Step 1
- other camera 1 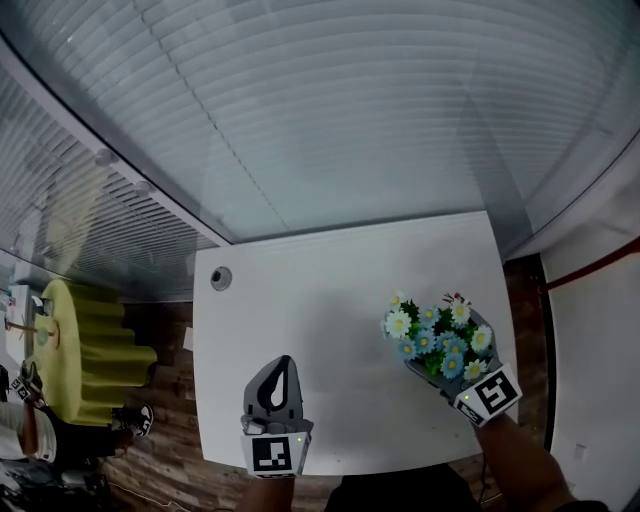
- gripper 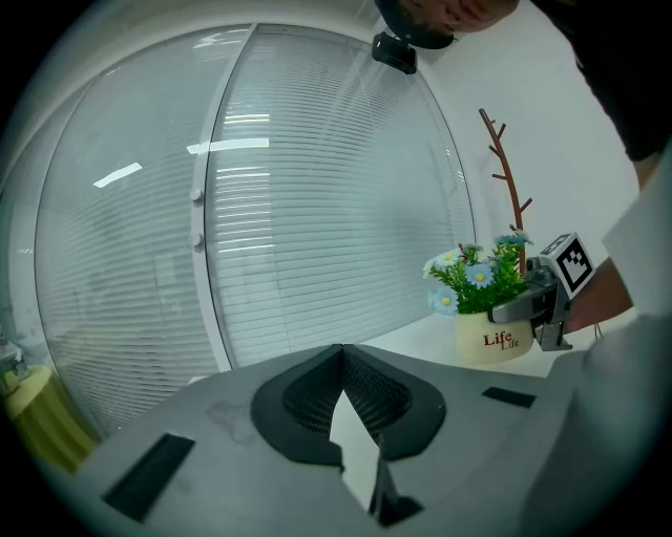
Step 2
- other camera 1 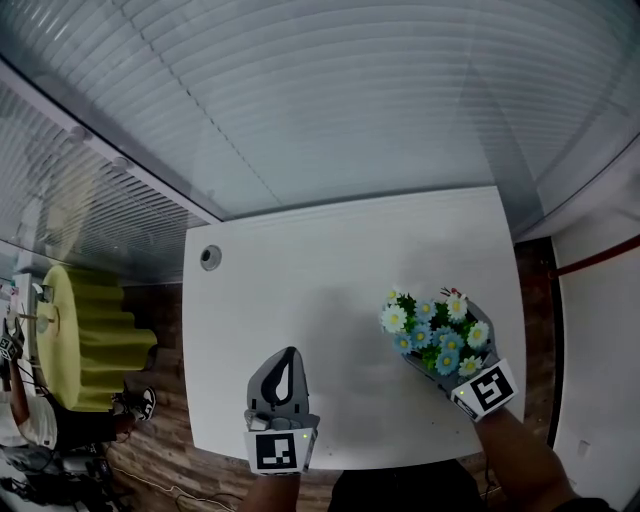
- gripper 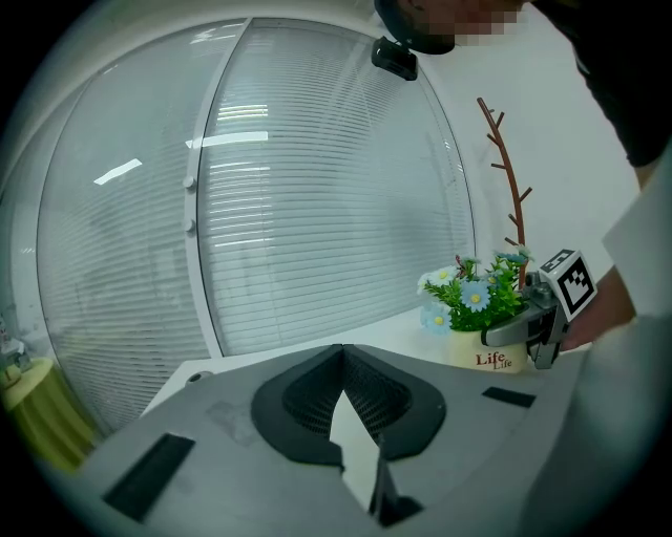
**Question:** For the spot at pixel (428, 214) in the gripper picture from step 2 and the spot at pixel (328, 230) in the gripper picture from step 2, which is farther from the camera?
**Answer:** Of the spot at pixel (428, 214) in the gripper picture from step 2 and the spot at pixel (328, 230) in the gripper picture from step 2, the camera is farther from the spot at pixel (428, 214) in the gripper picture from step 2.

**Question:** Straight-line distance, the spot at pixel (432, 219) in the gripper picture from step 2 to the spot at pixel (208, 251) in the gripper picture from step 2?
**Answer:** The vector from the spot at pixel (432, 219) in the gripper picture from step 2 to the spot at pixel (208, 251) in the gripper picture from step 2 has a length of 27.9 in.

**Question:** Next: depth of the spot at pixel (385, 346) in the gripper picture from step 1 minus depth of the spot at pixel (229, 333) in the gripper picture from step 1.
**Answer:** The camera's distance to the spot at pixel (385, 346) in the gripper picture from step 1 is greater than its distance to the spot at pixel (229, 333) in the gripper picture from step 1 by 2.9 in.

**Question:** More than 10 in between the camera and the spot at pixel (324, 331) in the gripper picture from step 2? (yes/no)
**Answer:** yes

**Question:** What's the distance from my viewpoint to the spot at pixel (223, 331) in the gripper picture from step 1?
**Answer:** The camera's distance to the spot at pixel (223, 331) in the gripper picture from step 1 comes out to 12.6 in.

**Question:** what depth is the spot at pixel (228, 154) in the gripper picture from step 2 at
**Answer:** From where the picture was taken, the spot at pixel (228, 154) in the gripper picture from step 2 is about 12.0 in away.

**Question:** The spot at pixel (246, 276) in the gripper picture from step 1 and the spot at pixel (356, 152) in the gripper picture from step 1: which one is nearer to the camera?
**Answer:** Looking at the spot at pixel (246, 276) in the gripper picture from step 1 and the spot at pixel (356, 152) in the gripper picture from step 1, the camera sits closer to the spot at pixel (246, 276) in the gripper picture from step 1.

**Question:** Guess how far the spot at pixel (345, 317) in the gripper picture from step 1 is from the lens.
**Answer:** Relative to the camera, the spot at pixel (345, 317) in the gripper picture from step 1 sits at a depth of 16.8 in.

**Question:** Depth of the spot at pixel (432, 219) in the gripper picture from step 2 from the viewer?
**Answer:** Relative to the camera, the spot at pixel (432, 219) in the gripper picture from step 2 sits at a depth of 20.9 in.

